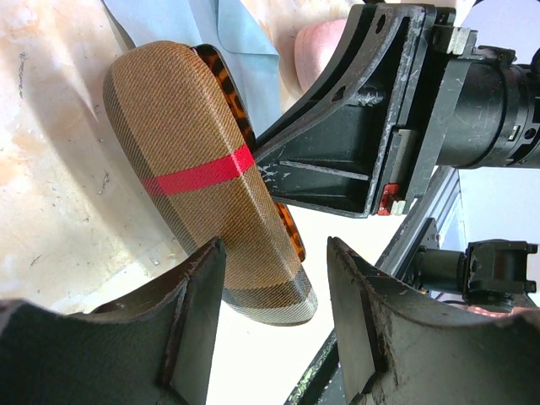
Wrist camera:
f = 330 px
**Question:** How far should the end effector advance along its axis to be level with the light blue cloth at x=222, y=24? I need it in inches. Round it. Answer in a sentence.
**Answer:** For the fingertips to be even with the light blue cloth at x=222, y=24, the arm must advance 6 inches.

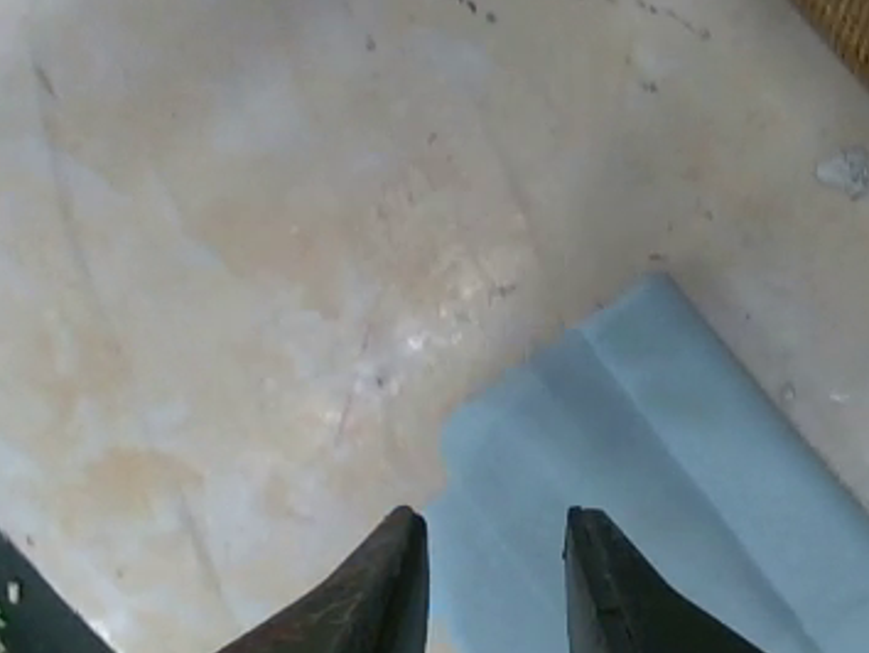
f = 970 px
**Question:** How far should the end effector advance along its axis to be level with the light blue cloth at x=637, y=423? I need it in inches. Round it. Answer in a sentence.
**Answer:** For the fingertips to be even with the light blue cloth at x=637, y=423, the arm must advance 1 inch.

